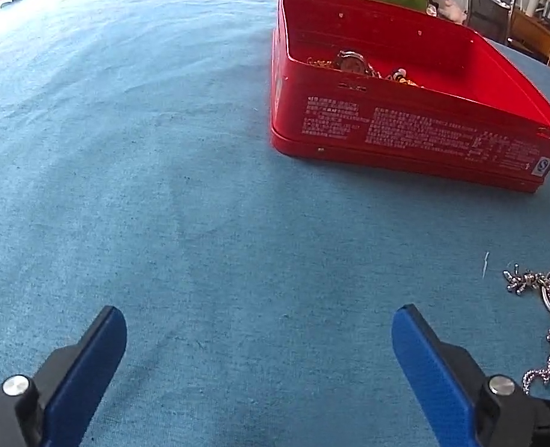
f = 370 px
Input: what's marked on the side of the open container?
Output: small pale printed text
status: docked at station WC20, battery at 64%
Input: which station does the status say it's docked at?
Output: it's docked at station WC20.
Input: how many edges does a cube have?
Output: twelve edges
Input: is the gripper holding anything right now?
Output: no, there's nothing between its fingers.
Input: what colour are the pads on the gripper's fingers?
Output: dark blue
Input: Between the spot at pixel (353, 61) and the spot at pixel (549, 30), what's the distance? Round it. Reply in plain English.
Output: About 2.53 metres, straight-line.
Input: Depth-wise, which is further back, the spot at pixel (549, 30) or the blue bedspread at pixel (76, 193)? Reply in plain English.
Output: It would be the spot at pixel (549, 30).
